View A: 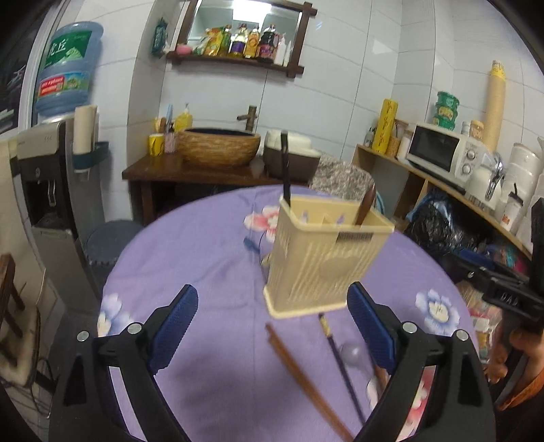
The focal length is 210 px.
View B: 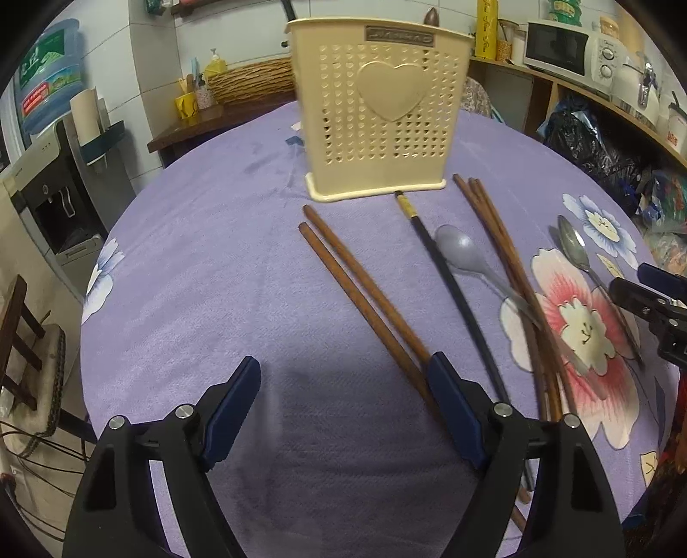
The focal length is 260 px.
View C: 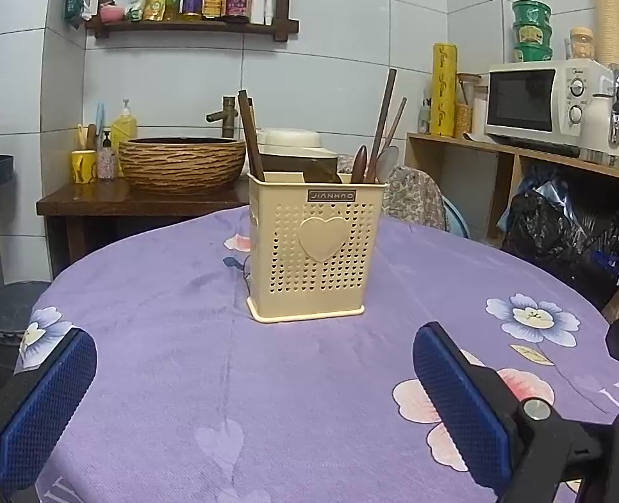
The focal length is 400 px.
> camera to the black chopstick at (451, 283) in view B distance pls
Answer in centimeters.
about 15.6 cm
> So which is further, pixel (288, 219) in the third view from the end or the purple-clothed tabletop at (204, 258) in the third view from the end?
the purple-clothed tabletop at (204, 258) in the third view from the end
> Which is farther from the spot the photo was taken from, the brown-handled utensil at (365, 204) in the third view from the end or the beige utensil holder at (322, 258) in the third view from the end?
the brown-handled utensil
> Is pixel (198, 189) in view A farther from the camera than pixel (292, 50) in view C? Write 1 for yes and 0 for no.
0
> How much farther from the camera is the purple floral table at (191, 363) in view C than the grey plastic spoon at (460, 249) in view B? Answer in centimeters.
17.1 cm
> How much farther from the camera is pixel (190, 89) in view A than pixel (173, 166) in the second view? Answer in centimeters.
59.2 cm
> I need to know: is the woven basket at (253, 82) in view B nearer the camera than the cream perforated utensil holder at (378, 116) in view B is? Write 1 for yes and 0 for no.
0
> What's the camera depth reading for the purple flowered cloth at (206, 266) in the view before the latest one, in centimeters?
about 17.3 cm
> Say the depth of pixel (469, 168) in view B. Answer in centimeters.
about 26.7 cm
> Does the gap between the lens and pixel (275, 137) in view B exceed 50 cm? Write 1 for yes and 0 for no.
0
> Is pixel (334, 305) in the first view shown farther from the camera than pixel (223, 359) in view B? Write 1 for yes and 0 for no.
1
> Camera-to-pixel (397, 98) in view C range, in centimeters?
about 151.2 cm
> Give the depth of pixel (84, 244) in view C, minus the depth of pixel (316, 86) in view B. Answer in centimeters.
80.2 cm
